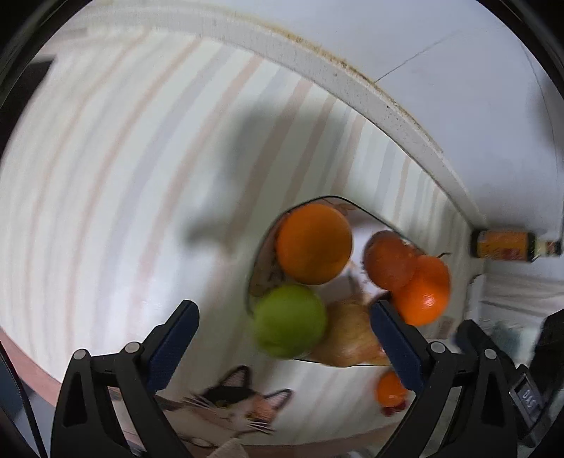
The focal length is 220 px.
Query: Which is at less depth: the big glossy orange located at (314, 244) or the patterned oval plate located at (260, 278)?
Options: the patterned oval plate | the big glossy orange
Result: the big glossy orange
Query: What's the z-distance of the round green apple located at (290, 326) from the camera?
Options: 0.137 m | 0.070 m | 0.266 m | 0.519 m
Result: 0.137 m
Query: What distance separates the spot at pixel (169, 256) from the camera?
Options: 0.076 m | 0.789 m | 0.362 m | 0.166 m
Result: 0.166 m
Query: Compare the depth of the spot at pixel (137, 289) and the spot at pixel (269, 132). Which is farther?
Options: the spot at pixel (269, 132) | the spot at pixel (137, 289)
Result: the spot at pixel (269, 132)
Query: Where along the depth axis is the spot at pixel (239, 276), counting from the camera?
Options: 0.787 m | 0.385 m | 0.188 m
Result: 0.188 m
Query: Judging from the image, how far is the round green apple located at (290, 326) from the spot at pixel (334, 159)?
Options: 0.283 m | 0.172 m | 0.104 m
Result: 0.172 m
